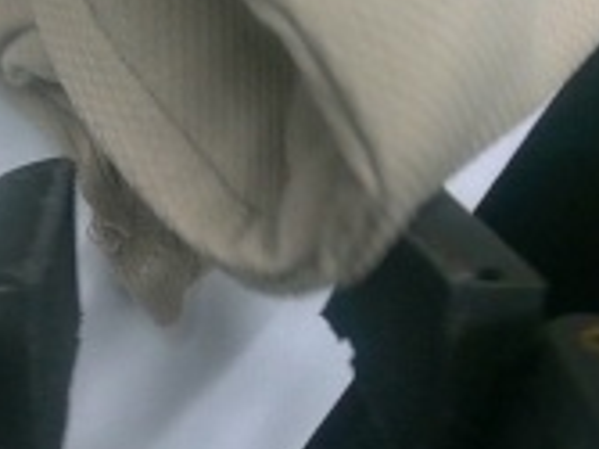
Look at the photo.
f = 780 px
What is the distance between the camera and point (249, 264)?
92mm
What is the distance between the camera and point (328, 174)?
88mm
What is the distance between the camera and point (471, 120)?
93mm
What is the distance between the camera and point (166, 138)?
89mm
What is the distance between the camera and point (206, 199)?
91mm
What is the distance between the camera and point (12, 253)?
80mm
